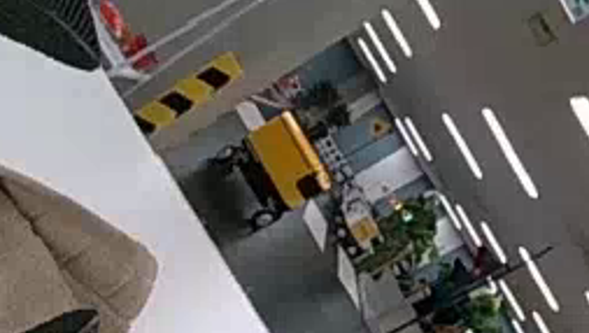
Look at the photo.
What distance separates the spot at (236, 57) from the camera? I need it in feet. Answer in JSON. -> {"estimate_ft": 6.7}
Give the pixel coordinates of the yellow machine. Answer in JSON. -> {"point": [287, 157]}
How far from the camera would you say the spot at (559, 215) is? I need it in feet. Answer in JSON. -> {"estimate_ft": 18.9}
